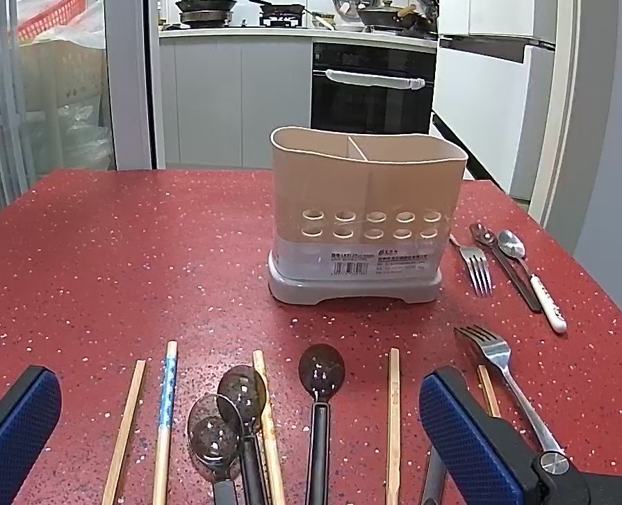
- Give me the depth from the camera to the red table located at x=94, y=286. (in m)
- 0.360 m
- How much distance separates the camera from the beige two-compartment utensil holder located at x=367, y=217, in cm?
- 32.9 cm
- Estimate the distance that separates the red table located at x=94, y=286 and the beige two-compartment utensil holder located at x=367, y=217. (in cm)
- 25.1 cm
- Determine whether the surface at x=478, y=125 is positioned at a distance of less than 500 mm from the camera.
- No
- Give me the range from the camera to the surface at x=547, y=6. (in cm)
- 54.4 cm
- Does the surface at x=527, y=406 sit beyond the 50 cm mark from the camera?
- No
